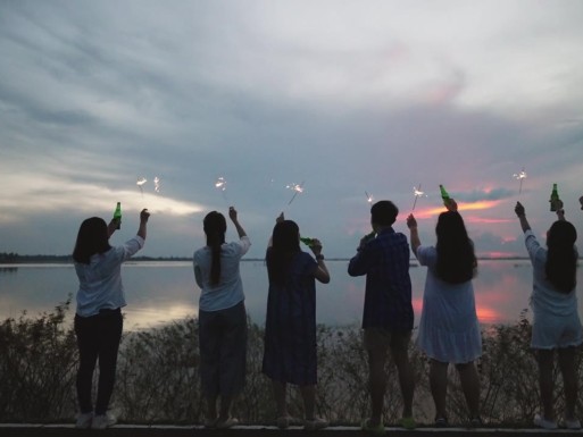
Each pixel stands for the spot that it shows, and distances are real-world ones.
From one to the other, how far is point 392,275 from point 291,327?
114 cm

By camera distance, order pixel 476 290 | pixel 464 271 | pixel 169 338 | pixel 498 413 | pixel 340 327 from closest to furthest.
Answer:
1. pixel 464 271
2. pixel 498 413
3. pixel 169 338
4. pixel 340 327
5. pixel 476 290

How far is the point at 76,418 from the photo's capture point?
497 centimetres

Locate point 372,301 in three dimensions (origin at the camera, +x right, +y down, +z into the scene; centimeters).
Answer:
(80, 82, 466)

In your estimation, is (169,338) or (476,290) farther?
(476,290)

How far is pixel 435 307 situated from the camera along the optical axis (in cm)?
474

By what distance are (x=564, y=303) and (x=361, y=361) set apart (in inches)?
172

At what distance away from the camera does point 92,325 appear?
192 inches

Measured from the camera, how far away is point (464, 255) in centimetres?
459

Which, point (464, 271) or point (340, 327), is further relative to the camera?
point (340, 327)

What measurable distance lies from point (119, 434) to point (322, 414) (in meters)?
3.30

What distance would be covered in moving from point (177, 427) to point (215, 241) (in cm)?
189

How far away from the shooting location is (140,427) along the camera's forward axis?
15.6 feet

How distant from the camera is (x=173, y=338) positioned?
10.5 metres

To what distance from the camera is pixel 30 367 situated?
6835mm

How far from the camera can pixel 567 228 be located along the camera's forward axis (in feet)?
15.1

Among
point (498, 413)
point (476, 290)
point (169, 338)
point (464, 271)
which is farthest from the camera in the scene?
point (476, 290)

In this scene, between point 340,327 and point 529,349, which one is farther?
point 340,327

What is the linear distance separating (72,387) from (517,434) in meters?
6.46

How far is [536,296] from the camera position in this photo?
4.77 m

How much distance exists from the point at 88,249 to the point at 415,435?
145 inches

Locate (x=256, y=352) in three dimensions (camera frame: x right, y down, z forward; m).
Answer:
(-0.76, 2.91, 10.32)

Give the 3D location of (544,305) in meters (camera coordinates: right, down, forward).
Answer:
(2.54, 0.88, 4.66)
